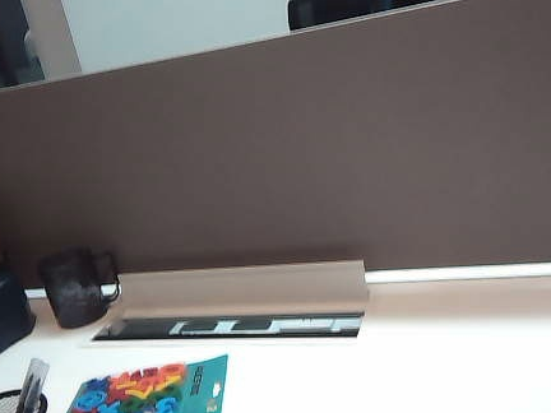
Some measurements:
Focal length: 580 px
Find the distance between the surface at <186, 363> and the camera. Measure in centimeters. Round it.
68 cm

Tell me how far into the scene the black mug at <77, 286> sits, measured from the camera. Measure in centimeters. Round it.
83 cm

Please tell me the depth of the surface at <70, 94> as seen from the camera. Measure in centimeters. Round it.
79 cm

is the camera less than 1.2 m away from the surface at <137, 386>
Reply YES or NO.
YES

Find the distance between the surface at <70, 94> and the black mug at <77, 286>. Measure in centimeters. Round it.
27 cm

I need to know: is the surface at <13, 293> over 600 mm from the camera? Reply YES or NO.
YES

